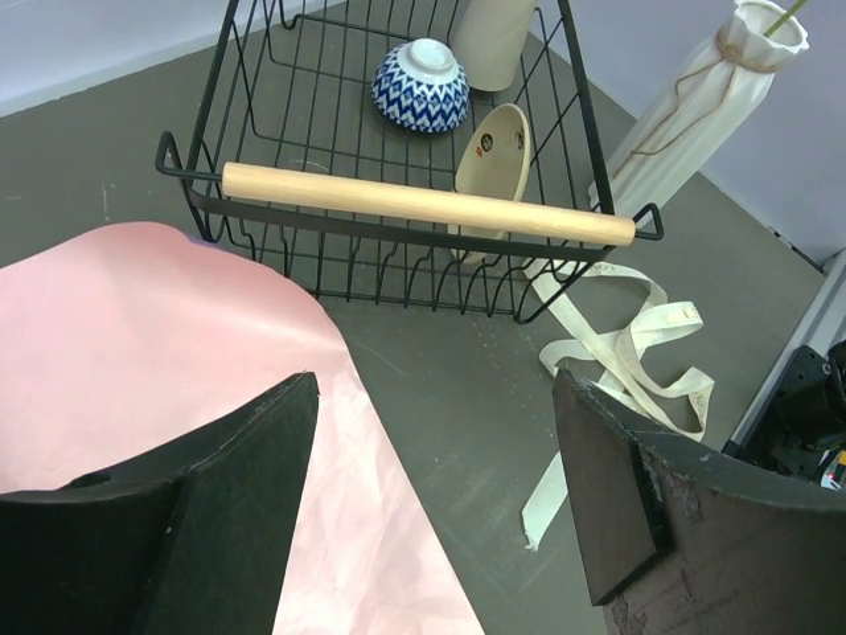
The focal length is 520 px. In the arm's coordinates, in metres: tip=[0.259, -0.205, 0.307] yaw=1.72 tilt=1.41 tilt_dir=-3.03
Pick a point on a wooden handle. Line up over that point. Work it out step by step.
Wooden handle: at (245, 181)
Spot straight below the gripper: (351, 532)
Error right in the image ≈ -0.086 m
Error up in the image ≈ 0.145 m
Image right, in the arm's axes = (cos(yaw), sin(yaw)) = (cos(1.72), sin(1.72)) = (-0.149, 0.989)
Image up, in the arm's axes = (-sin(yaw), cos(yaw)) = (-0.989, -0.149)
Move = error right * image right + error up * image up = -0.086 * (-0.149, 0.989) + 0.145 * (-0.989, -0.149) = (-0.131, -0.107) m
New position = tip + move = (0.259, -0.205) + (-0.131, -0.107) = (0.128, -0.312) m
Length of the move = sqrt((-0.131)^2 + (-0.107)^2) = 0.169 m
Lined up already (within 0.02 m)? 0.169 >= 0.02, so no
